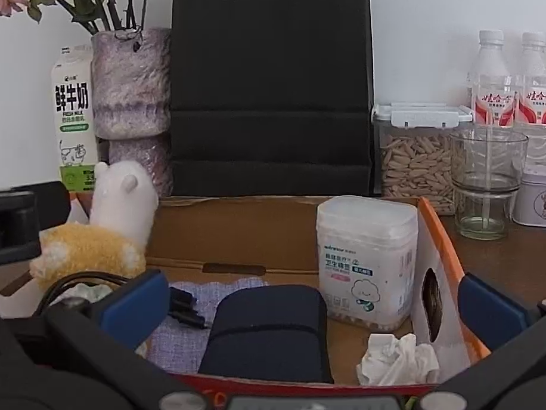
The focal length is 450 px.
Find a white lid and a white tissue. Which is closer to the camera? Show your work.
White lid: at (402, 113), depth: about 48.5 cm
White tissue: at (391, 361), depth: about 20.1 cm
Compare the depths: 20.1 < 48.5
Answer: white tissue
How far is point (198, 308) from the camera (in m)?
0.308
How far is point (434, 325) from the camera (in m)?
0.244
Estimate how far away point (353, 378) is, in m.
0.242
